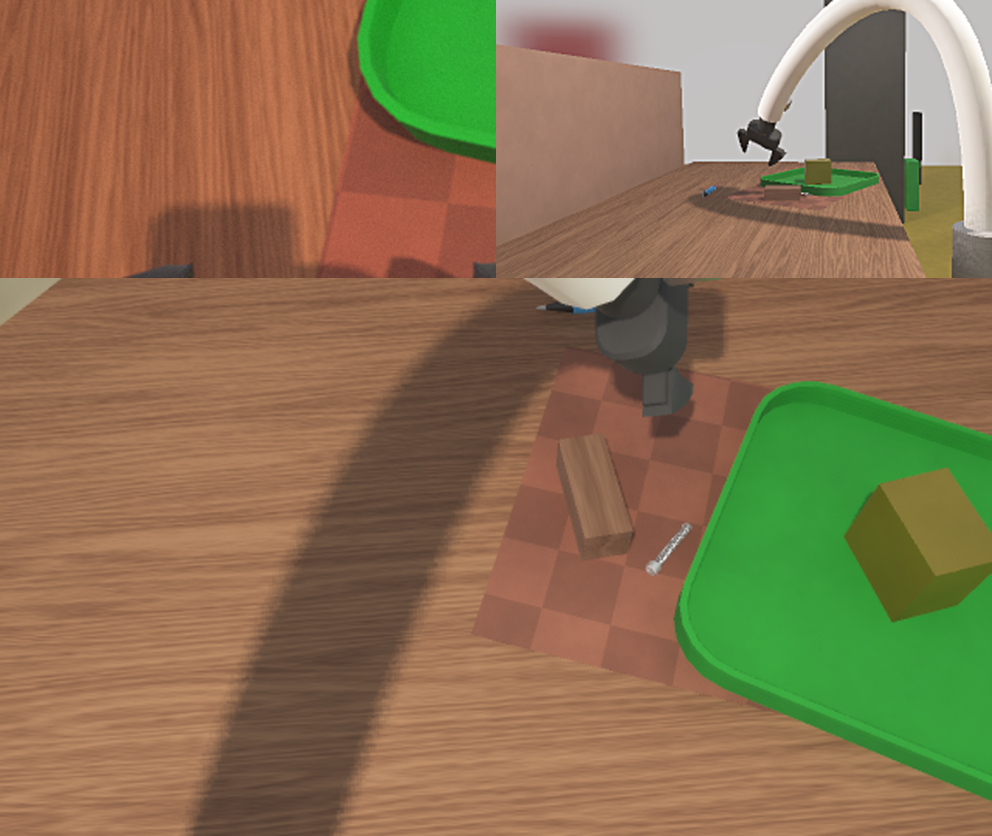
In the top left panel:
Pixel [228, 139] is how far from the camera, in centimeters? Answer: 29 cm.
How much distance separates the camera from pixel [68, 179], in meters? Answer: 0.34 m.
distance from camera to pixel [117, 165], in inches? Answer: 13 in.
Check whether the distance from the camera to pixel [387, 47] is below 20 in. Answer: Yes.
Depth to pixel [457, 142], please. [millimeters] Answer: 206 mm.
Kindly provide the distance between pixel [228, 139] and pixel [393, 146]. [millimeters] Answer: 84 mm.
